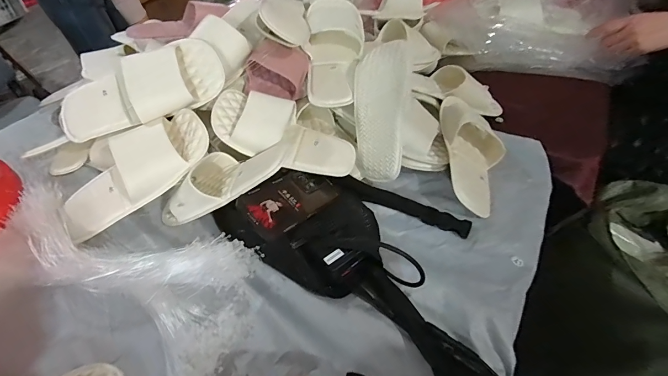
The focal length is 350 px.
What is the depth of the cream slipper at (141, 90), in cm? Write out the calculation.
Opposite edges: (59, 115), (220, 61)
Physical span parallel to the image plane ≈ 26.5 cm
Span in pixels = √((220 − 59)² + (115 − 61)²) = 170 px
Distance from the camera = focal length × physical span ÷ span in pixels = 350 × 26.5 ÷ 170 = 54.6 cm
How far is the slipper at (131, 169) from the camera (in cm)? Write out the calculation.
Opposite edges: (63, 217), (206, 129)
Physical span parallel to the image plane ≈ 24.7 cm
Span in pixels = √((206 − 63)² + (217 − 129)²) = 168 px
Distance from the camera = focal length × physical span ÷ span in pixels = 350 × 24.7 ÷ 168 = 51.5 cm
